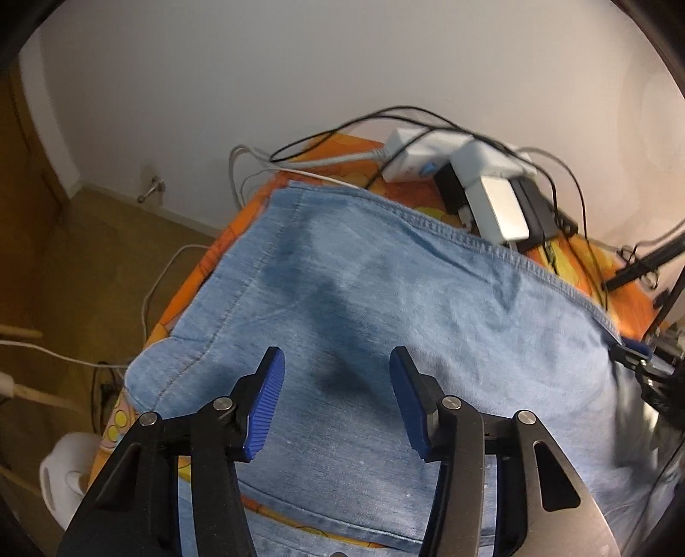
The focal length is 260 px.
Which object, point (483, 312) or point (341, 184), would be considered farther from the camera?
point (341, 184)

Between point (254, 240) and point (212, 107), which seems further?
point (212, 107)

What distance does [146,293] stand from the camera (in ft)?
1.66

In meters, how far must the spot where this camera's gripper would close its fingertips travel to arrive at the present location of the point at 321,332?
0.01

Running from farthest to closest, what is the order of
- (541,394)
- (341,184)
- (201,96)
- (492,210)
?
(201,96), (341,184), (492,210), (541,394)

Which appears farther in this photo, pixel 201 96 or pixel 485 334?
pixel 201 96

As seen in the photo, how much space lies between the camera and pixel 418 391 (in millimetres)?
83

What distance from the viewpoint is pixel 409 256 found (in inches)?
6.52

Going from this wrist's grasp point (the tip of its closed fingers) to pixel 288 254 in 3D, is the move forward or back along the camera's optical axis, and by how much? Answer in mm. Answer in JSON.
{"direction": "forward", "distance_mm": 32}

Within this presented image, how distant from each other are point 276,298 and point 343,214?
0.07 meters

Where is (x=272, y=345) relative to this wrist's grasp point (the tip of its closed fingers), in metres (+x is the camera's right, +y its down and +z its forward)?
(-0.035, -0.002, 0.006)

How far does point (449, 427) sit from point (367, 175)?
203 millimetres

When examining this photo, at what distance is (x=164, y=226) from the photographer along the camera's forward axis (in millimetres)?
596

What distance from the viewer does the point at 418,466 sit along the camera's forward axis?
10.3 cm

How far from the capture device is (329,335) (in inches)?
5.45

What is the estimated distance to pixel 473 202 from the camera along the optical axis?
0.18 m

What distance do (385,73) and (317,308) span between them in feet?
0.81

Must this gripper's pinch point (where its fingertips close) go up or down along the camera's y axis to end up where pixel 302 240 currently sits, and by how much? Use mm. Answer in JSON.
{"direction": "up", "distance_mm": 63}

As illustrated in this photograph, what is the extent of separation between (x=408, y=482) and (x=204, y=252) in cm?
60.9

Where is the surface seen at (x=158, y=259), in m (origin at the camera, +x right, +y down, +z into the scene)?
(-0.451, -0.064, 0.549)

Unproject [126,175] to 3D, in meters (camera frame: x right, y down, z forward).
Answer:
(-0.598, -0.310, 0.519)

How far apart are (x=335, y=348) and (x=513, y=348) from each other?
4.53 inches

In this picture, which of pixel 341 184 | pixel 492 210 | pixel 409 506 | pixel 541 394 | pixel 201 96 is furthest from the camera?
pixel 201 96

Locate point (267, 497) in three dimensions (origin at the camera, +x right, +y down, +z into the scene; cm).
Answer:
(-3.4, 10.2, 9.2)

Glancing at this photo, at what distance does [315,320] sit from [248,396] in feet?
0.22

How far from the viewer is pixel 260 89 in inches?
10.24

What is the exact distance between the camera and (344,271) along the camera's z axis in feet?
0.50
